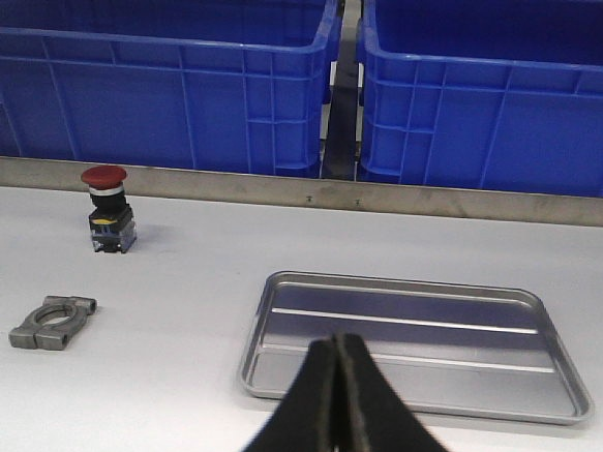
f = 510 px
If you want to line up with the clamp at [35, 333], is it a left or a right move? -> I'd say left.
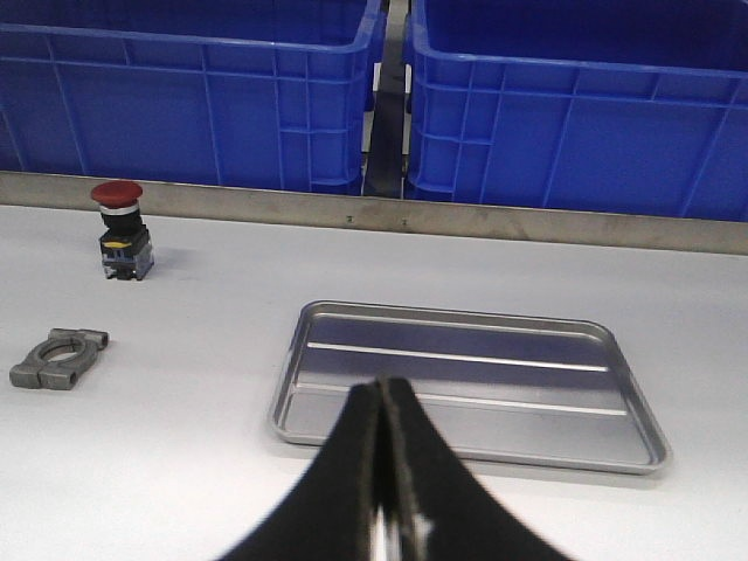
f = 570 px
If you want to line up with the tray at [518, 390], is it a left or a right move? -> I'd say right.
